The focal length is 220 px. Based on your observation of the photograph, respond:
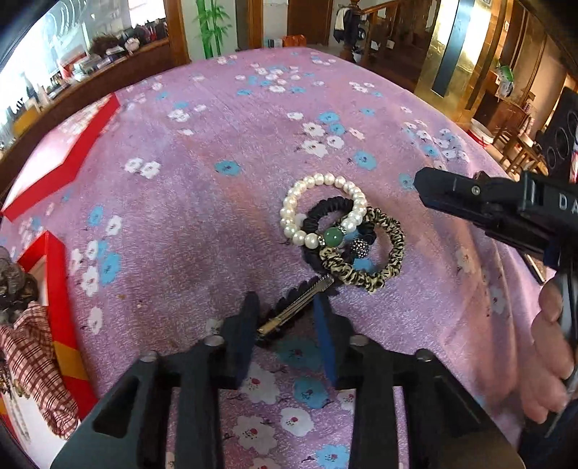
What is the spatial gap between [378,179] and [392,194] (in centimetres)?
2.0

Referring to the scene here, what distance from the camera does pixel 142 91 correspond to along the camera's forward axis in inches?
12.35

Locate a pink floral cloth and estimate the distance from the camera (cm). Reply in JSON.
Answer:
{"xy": [224, 224], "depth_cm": 15.4}

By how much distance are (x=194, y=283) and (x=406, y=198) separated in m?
0.182

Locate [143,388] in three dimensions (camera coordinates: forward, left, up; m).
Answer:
(0.047, 0.045, -0.046)

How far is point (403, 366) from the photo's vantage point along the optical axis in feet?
0.199

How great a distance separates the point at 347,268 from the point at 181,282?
105 millimetres

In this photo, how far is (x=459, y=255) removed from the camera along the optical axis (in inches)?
5.77

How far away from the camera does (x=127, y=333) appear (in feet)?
0.362

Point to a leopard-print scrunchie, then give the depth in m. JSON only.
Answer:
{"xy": [376, 260], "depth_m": 0.143}

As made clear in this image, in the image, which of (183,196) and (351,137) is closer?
(183,196)

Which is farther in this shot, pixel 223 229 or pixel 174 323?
pixel 223 229

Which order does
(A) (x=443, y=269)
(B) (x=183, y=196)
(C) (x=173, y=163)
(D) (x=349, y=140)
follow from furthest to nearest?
(D) (x=349, y=140), (C) (x=173, y=163), (B) (x=183, y=196), (A) (x=443, y=269)

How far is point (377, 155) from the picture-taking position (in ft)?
0.661

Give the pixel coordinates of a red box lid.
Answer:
[69, 152]

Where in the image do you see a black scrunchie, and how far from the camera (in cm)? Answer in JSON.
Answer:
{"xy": [325, 213], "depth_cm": 15.6}

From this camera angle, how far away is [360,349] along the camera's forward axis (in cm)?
7.2

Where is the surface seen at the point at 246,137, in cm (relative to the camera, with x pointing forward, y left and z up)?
(20.8, 4.2, 10.7)

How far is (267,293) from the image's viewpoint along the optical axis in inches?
5.15

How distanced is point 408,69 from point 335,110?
2.542 metres

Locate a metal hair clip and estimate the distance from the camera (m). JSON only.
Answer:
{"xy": [296, 307], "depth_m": 0.124}

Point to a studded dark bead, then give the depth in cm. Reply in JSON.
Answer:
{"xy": [359, 249], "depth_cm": 14.1}

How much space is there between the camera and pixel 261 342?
0.116 meters
